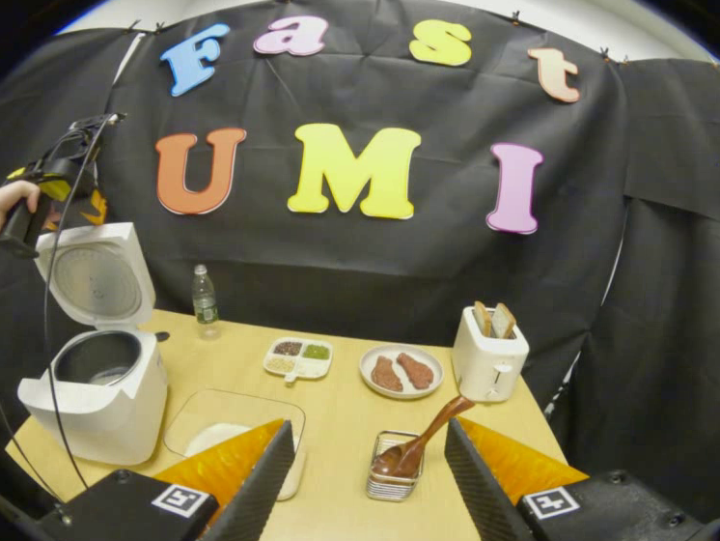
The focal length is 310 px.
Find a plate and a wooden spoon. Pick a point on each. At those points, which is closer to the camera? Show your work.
Plate: at (387, 350), depth: about 81.5 cm
Wooden spoon: at (395, 464), depth: about 39.9 cm
Depths: 39.9 < 81.5
Closer to the camera: wooden spoon
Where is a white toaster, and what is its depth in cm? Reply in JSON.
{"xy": [489, 357], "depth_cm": 59.7}
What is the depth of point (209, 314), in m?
0.74
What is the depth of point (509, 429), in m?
0.56
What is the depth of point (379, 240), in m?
0.89
